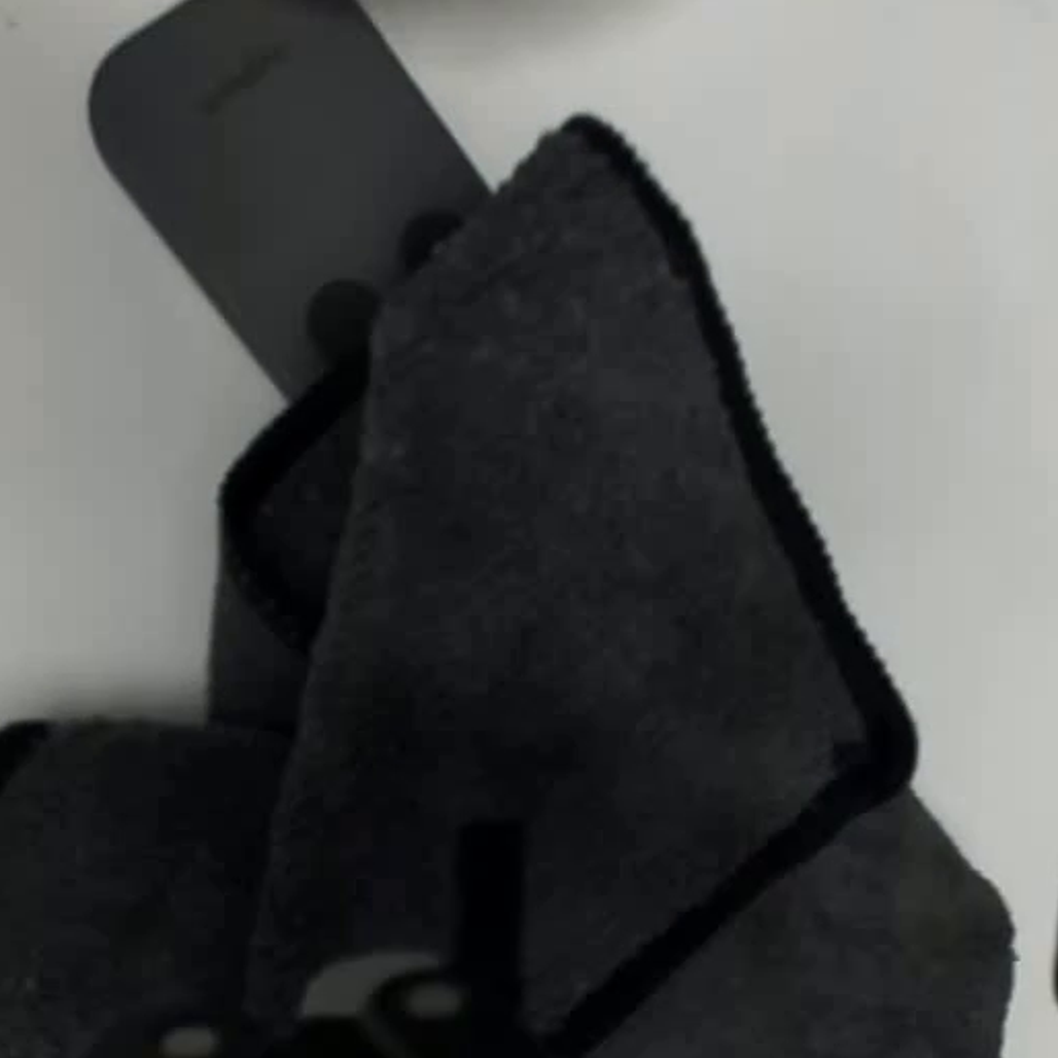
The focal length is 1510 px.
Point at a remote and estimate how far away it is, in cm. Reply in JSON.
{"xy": [250, 163], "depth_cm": 22.5}
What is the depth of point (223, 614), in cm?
22.8
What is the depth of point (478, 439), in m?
0.213
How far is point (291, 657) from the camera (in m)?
0.224
